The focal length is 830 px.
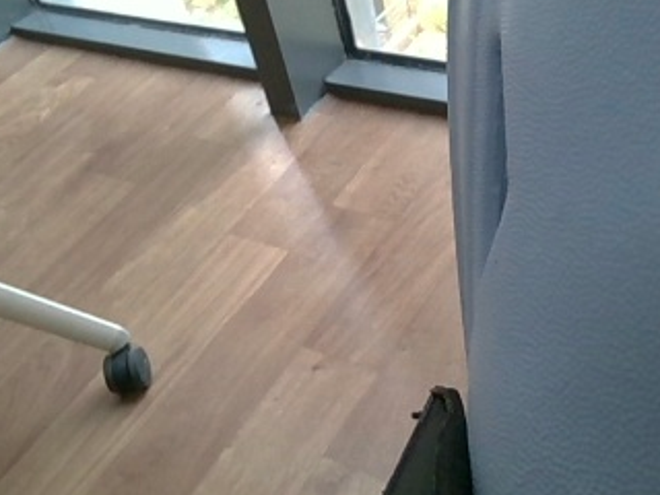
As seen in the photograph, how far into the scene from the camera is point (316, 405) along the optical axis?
0.995 meters

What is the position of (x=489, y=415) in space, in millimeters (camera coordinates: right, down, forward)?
(16, 17, 82)

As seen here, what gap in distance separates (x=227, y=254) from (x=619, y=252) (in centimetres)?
119.0

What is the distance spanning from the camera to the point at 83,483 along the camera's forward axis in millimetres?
1001

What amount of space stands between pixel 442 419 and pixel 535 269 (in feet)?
0.074

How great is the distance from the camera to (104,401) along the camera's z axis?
3.577 ft

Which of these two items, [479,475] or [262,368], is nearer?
[479,475]

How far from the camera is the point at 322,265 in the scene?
3.862ft

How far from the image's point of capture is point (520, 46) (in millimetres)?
84

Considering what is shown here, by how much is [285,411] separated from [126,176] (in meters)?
0.642

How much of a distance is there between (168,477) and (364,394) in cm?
24.6

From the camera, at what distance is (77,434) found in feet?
3.481

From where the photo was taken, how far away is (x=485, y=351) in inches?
3.35

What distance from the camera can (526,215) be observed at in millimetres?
80

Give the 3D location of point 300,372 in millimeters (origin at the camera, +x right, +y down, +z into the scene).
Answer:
(-35, 156, 1040)

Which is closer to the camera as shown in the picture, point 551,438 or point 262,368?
point 551,438

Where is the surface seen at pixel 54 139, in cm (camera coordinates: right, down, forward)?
(-52.4, -20.8, 162.2)

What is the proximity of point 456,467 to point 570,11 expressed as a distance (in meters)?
0.046

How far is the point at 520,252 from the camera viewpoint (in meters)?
0.080
